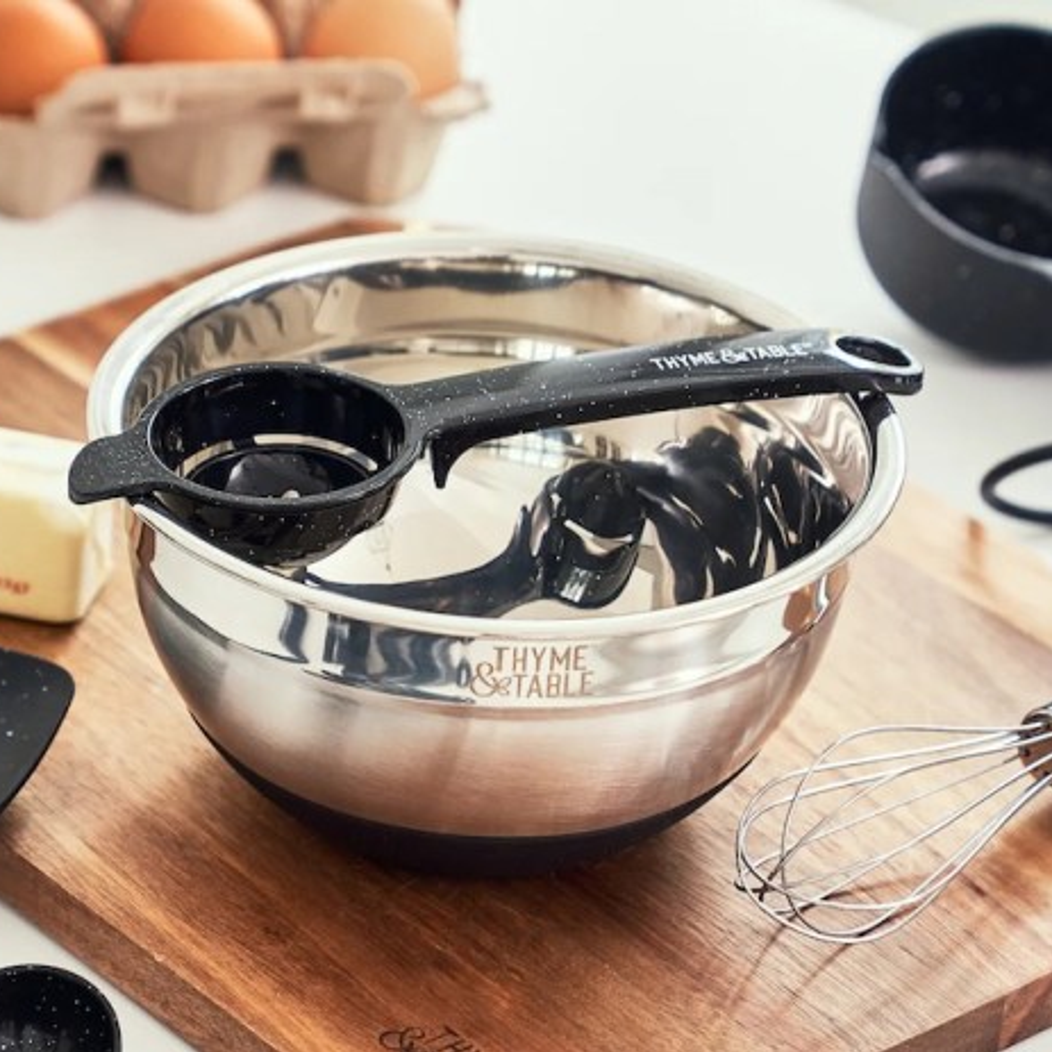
- the stainless steel mixing bowl near (x=505, y=655) distance to camera: 70 cm
- nearer the camera, the wire whisk near (x=978, y=780) or the black speckled measuring cup near (x=1032, y=212): the wire whisk
